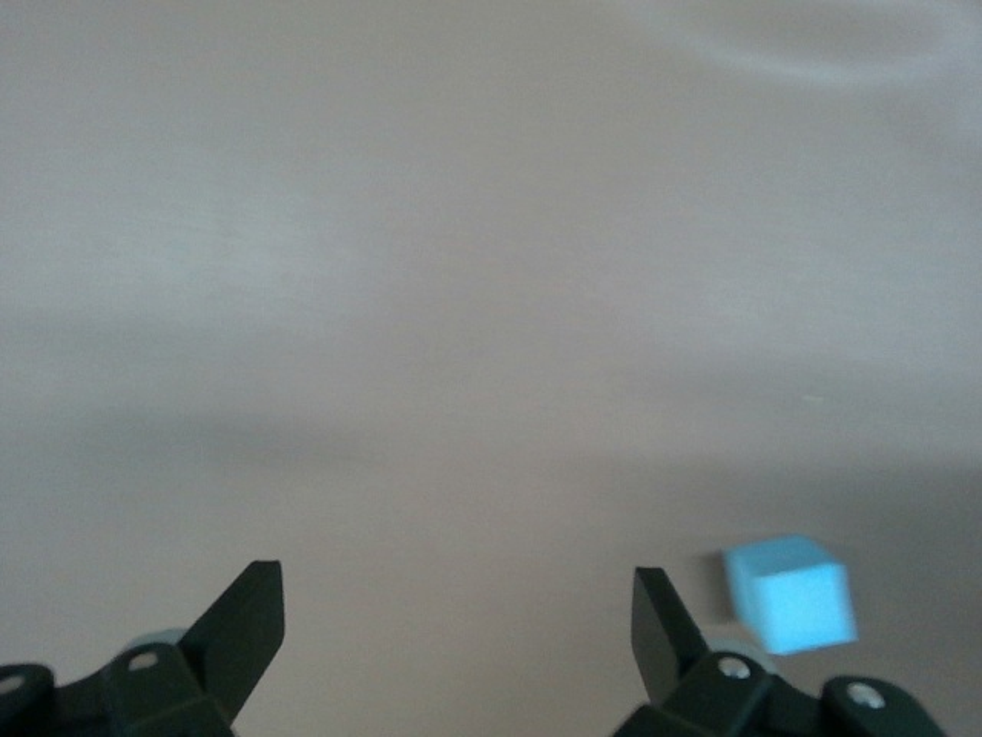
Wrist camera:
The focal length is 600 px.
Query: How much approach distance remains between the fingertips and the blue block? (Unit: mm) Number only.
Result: 258
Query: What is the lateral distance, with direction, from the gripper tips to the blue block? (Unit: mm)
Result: right: 224
